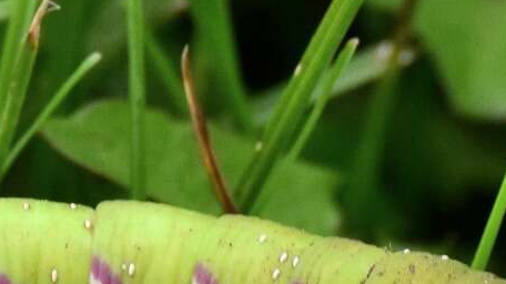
Q: what is distance of the broad green leaf near (185, 164) to the camera
In m, please. Leave out the unit.
A: 0.189
